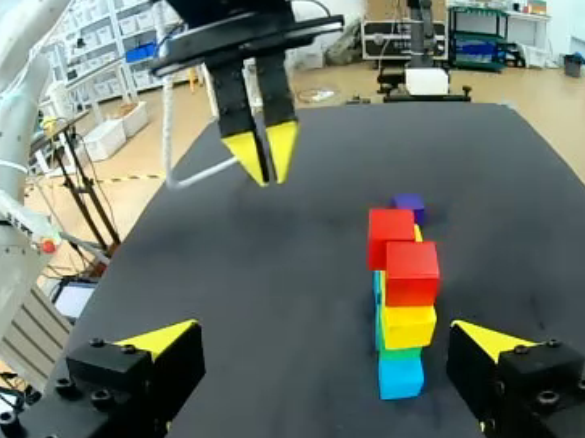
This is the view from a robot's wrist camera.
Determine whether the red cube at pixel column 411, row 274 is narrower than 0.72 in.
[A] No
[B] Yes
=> A
